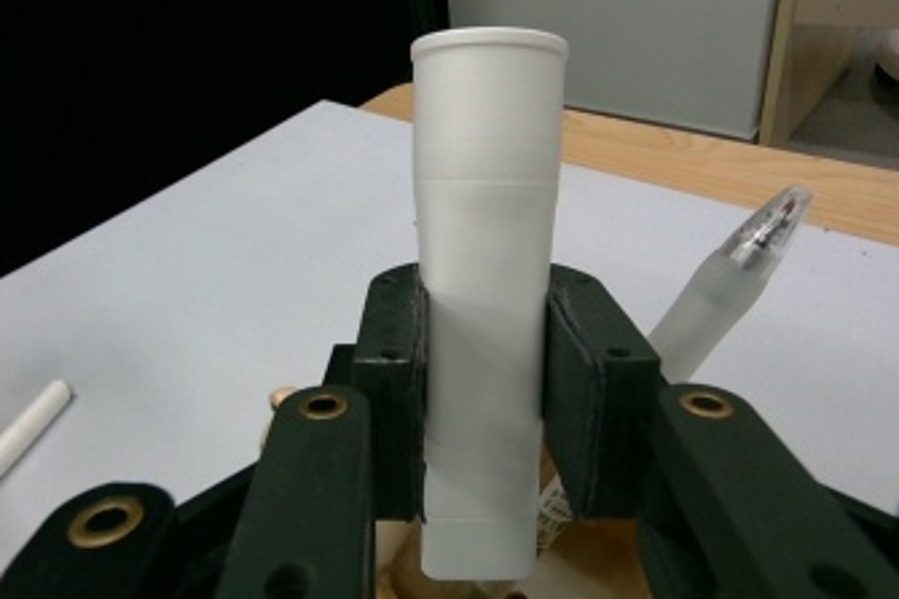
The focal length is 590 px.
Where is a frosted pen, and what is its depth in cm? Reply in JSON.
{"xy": [723, 283], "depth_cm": 10.5}
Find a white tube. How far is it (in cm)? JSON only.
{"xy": [489, 224], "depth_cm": 8.5}
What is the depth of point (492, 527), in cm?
8.9
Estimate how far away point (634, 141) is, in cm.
40.6
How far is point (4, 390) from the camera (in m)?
0.305
